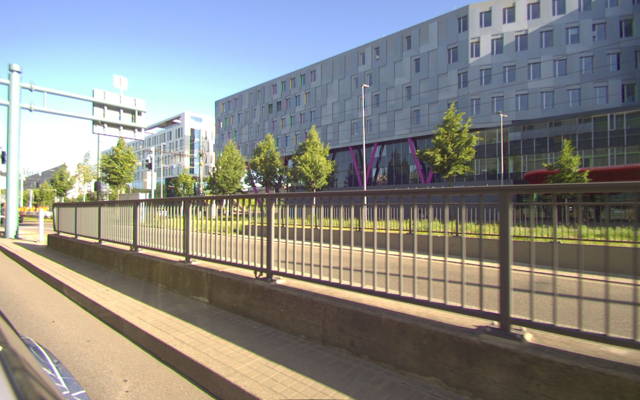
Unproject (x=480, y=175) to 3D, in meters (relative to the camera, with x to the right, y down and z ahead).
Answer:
(21.95, -2.99, 44.07)

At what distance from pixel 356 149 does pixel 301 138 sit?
487 inches

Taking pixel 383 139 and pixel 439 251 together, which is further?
pixel 383 139

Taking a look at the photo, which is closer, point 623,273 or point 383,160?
point 623,273

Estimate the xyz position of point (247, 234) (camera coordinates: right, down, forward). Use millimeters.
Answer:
(-3345, 1745, 16592)

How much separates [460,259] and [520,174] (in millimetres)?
38366

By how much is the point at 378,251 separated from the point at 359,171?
1865 inches

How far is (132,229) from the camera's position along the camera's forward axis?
6.37 meters

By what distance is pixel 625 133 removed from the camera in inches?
1356

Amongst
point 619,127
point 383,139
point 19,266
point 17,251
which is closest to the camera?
point 19,266

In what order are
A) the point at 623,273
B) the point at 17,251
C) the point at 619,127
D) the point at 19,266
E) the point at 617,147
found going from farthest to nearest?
1. the point at 619,127
2. the point at 617,147
3. the point at 17,251
4. the point at 19,266
5. the point at 623,273

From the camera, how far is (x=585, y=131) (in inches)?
1442

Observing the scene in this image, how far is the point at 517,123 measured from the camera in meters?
41.7

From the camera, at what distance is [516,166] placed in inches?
1799

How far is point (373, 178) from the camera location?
55.7 meters

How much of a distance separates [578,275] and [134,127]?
20522mm

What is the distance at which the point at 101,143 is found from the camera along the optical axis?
103ft

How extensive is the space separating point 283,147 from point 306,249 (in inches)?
2248

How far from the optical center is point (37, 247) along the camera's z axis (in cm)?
1112

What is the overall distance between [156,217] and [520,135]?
45.4 m

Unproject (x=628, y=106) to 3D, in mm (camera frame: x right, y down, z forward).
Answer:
(32970, -9454, 34927)

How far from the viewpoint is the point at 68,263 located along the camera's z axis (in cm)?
802
